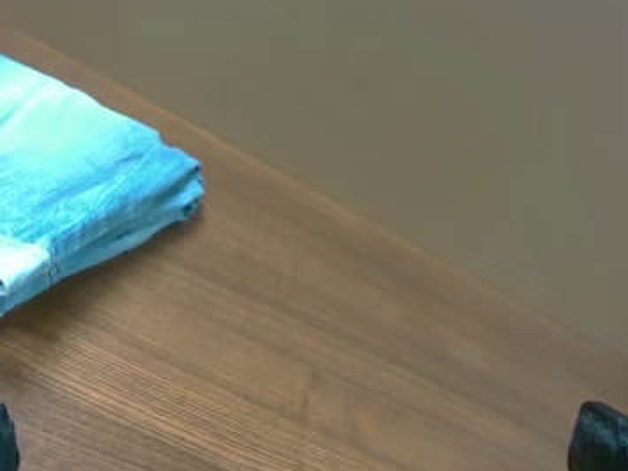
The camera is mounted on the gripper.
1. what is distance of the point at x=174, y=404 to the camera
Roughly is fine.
About 31 centimeters.
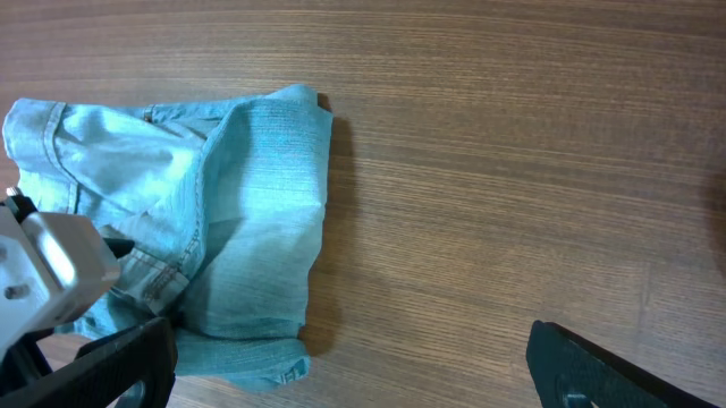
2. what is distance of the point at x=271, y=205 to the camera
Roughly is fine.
About 29 centimeters.
